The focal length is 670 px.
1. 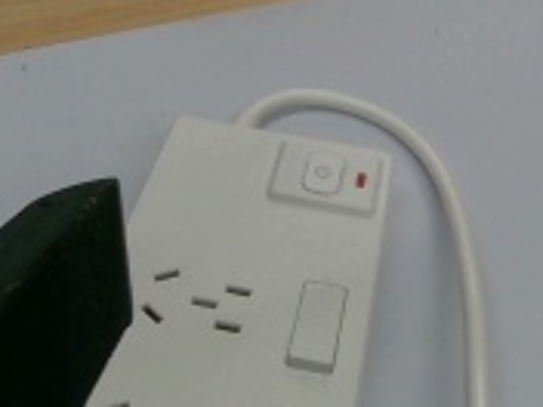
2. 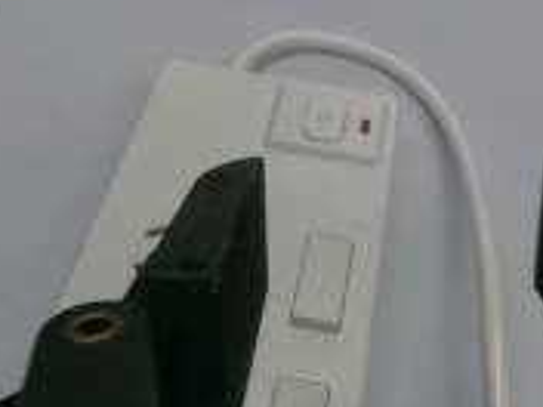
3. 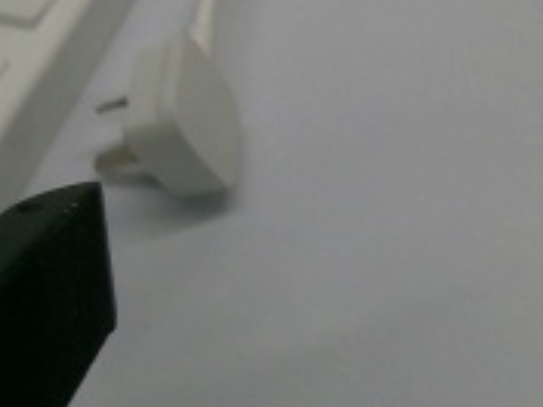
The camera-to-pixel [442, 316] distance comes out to 7.0 in.
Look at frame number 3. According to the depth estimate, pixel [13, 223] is 3.4 in from the camera.
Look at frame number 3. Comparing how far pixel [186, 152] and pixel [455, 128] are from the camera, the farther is pixel [455, 128].
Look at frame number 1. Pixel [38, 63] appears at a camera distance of 12.3 in.
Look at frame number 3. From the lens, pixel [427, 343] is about 6.8 in away.
